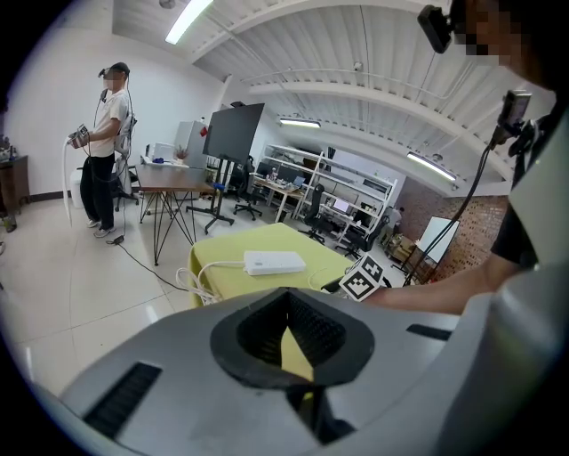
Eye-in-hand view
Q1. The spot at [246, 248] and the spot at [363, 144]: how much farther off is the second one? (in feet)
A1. 8.1

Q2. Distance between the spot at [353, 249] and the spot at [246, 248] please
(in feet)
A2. 8.8

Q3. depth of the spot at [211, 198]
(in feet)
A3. 9.3

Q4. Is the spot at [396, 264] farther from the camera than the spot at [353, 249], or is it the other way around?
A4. spot at [396, 264]

